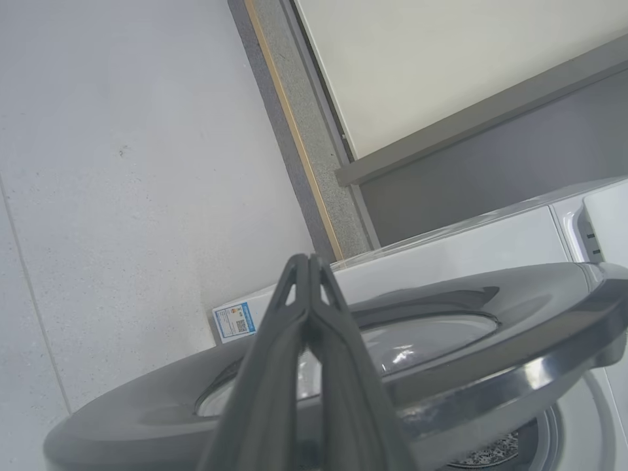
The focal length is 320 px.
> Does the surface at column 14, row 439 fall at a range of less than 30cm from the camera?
nope
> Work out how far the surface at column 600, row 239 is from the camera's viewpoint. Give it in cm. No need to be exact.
Its depth is about 42cm.
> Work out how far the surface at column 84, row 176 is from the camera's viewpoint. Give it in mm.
About 687mm from the camera.
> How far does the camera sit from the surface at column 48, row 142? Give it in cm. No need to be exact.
About 64cm from the camera.
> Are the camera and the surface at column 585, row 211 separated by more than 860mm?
nope
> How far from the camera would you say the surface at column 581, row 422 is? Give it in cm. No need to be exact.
I'd say 44cm.
